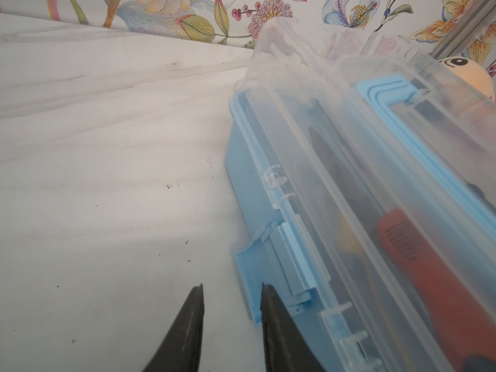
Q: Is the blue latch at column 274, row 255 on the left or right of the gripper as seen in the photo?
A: The blue latch at column 274, row 255? right.
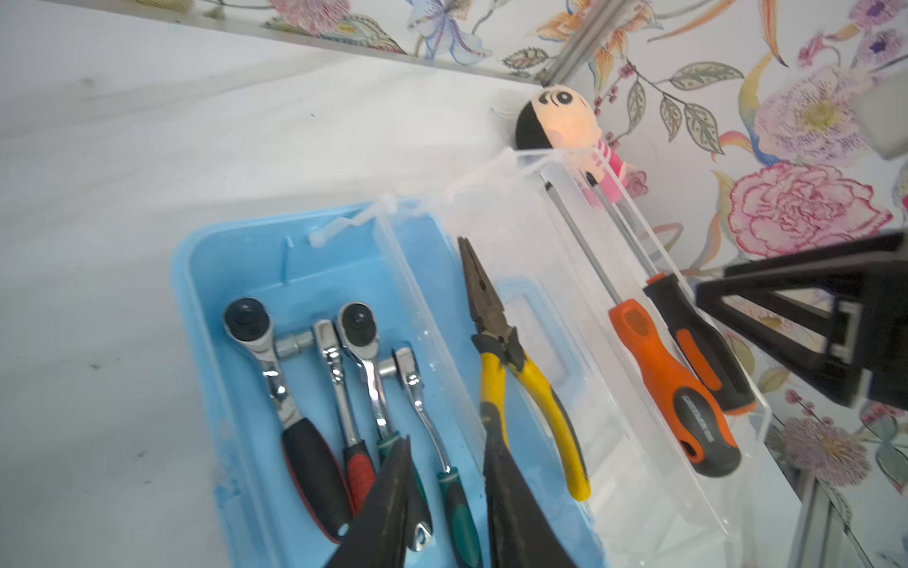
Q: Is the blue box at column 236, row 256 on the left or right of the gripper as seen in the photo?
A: The blue box at column 236, row 256? left.
